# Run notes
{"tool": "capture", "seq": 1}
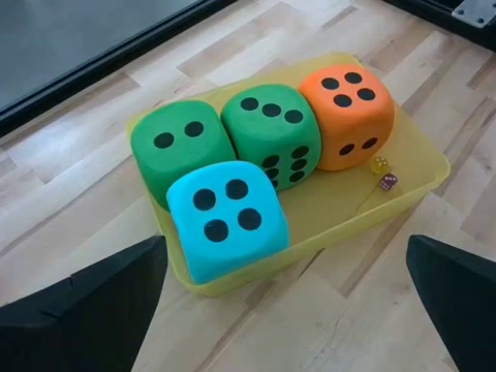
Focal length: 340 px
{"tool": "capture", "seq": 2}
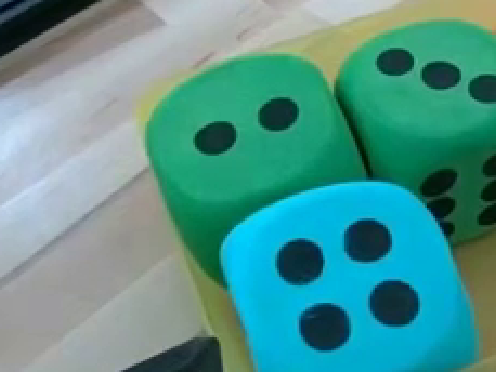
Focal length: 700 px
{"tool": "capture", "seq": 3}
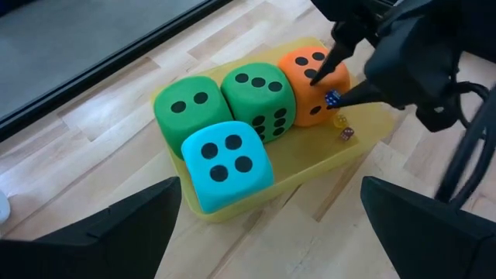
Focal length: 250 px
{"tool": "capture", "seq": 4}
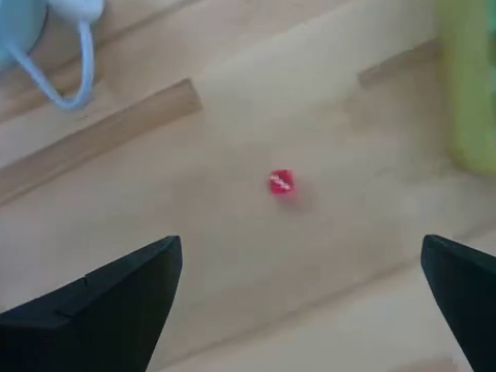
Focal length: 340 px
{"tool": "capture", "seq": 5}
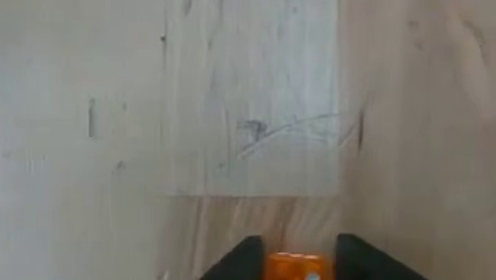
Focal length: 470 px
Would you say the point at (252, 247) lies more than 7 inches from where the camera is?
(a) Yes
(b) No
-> b
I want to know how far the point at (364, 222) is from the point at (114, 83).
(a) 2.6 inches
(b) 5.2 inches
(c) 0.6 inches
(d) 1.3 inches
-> a
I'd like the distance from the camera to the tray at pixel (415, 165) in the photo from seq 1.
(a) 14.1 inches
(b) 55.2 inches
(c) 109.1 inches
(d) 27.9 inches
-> a
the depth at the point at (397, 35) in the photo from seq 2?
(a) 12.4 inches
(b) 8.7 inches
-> a
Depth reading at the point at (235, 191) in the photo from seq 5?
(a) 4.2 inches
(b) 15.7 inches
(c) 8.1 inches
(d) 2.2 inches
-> a
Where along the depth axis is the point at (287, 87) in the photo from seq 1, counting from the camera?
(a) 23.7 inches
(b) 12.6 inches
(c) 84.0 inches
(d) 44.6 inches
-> b
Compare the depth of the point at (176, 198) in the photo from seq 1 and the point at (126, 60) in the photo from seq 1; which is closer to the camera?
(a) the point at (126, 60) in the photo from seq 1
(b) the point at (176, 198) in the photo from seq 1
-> b
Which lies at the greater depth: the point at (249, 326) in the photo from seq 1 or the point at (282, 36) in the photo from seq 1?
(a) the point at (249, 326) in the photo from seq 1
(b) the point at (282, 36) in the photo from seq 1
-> b
